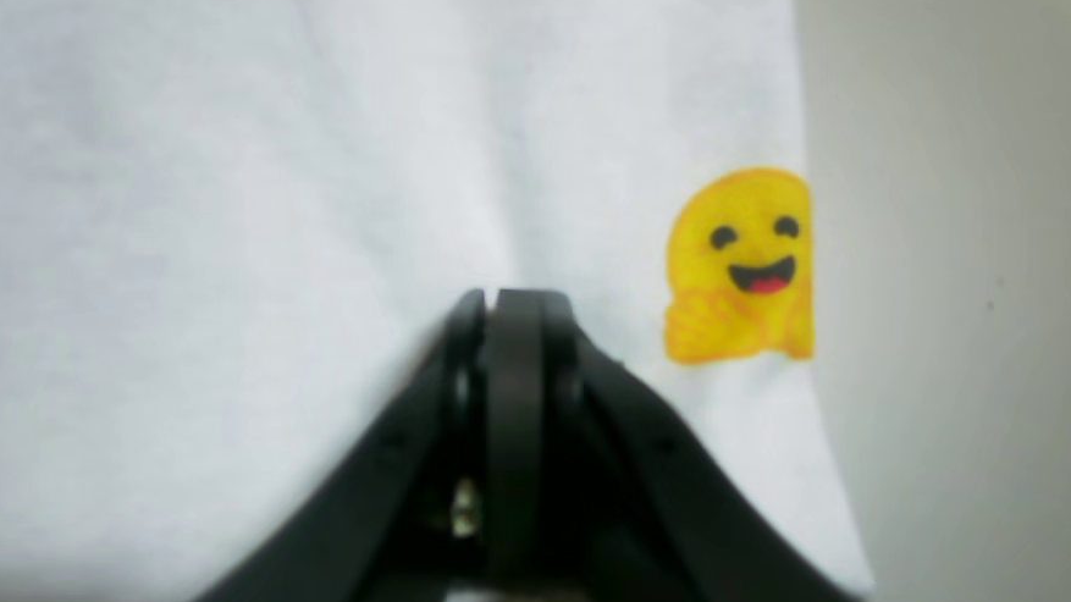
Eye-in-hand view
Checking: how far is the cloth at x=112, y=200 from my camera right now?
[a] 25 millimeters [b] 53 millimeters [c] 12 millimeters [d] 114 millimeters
d
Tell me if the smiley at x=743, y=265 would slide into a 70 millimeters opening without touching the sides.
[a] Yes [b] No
a
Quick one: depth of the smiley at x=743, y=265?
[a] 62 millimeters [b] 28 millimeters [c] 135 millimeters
c
